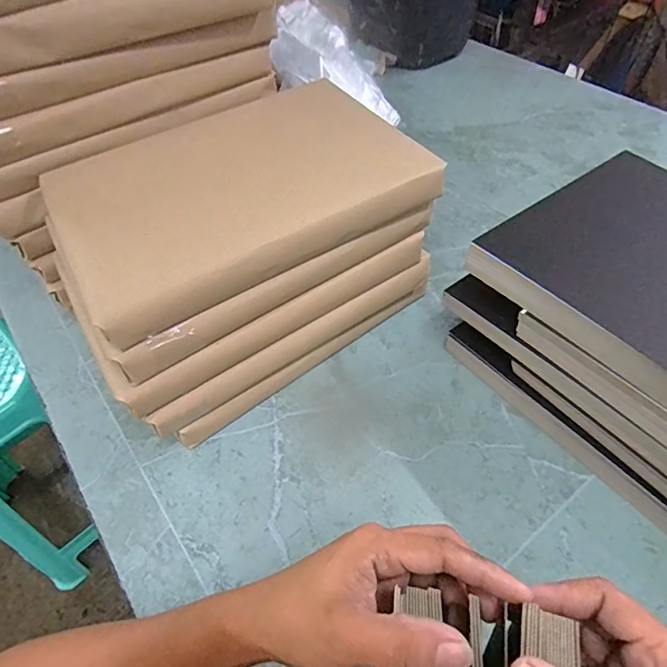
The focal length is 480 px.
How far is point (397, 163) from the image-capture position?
0.534 m

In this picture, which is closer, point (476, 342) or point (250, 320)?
point (250, 320)

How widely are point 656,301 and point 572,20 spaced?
2438mm

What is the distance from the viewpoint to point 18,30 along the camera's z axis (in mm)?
504

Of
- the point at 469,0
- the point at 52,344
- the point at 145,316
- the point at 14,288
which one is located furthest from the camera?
the point at 469,0

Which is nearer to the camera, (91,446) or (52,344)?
(91,446)

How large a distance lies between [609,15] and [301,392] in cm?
255.7

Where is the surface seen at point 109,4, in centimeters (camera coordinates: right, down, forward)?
(-24.7, -36.4, 53.0)

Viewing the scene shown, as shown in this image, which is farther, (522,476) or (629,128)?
(629,128)

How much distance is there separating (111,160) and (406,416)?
1.545 feet

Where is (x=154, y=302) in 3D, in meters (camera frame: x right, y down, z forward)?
(-0.167, -0.029, 0.447)

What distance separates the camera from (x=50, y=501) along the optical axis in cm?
155.3

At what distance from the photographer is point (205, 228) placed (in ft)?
1.549

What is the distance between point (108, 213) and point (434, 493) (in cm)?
46.8

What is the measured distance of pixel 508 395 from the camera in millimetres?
577

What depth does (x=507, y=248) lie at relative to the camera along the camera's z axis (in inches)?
19.35

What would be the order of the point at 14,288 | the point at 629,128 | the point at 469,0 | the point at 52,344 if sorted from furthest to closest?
the point at 469,0 > the point at 629,128 > the point at 14,288 > the point at 52,344

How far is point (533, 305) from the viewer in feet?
1.553

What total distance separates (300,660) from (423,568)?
70 millimetres

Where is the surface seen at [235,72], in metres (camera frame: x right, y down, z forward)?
(-0.127, -0.341, 0.625)

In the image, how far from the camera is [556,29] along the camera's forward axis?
88.27 inches

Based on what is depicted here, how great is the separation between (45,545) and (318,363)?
996 mm

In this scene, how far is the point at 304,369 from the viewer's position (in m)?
0.608
